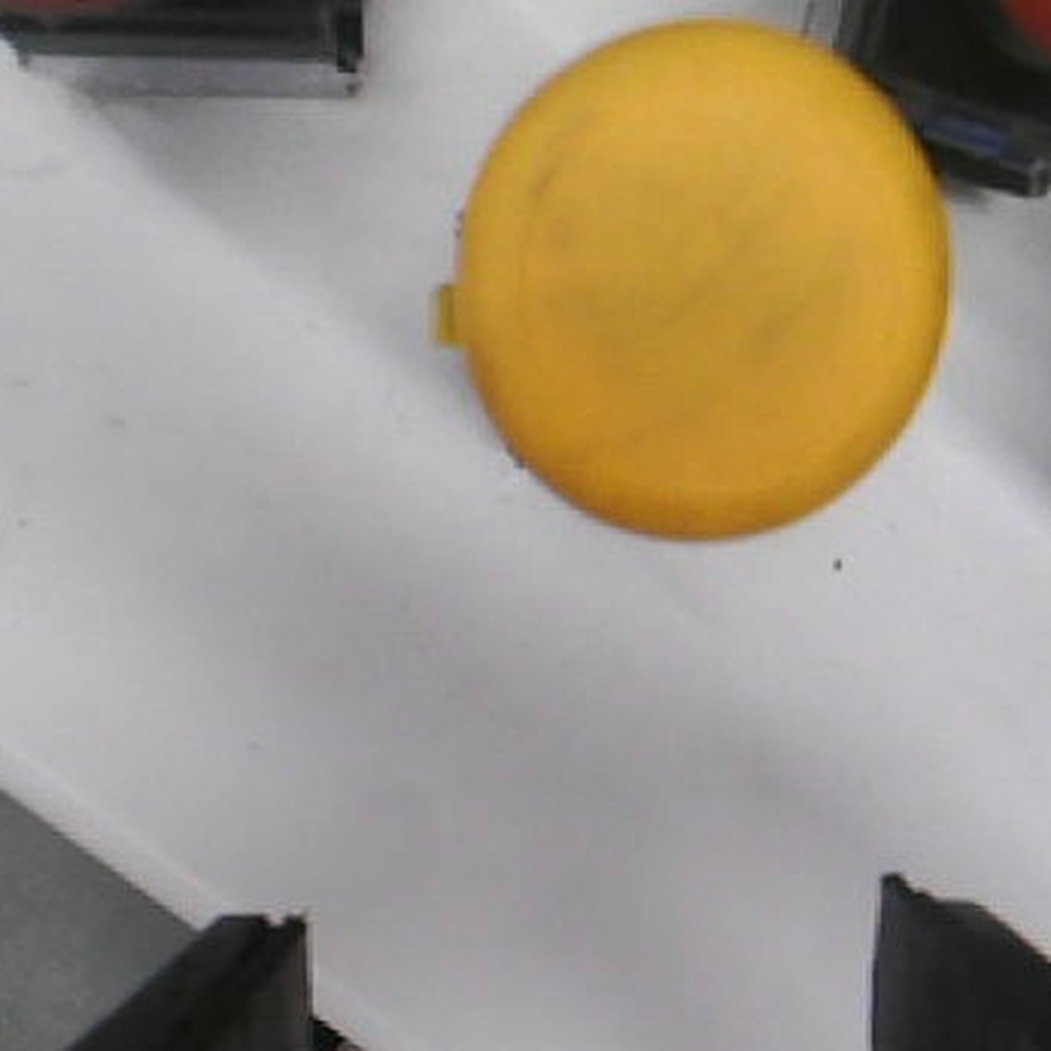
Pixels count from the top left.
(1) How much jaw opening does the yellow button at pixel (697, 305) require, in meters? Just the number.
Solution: 0.039
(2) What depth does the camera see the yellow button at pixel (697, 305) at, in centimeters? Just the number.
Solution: 11.4
